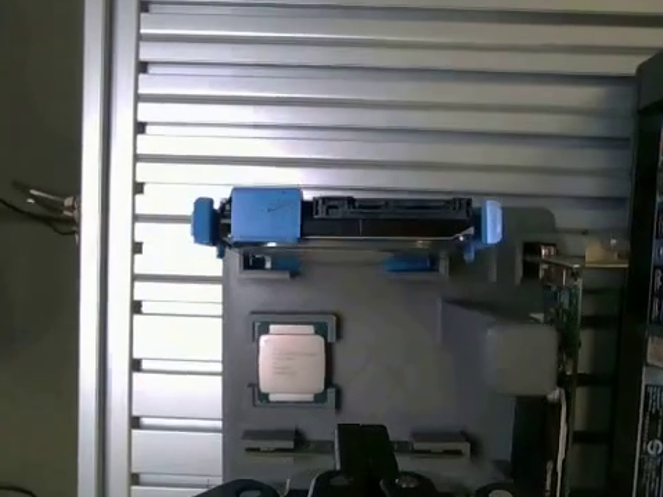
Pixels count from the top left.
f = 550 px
Query: Point to the processor chip, then give the depth in cm. If something is missing from the image, reply none.
Result: (291, 360), 34.1 centimeters
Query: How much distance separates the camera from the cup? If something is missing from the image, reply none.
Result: none
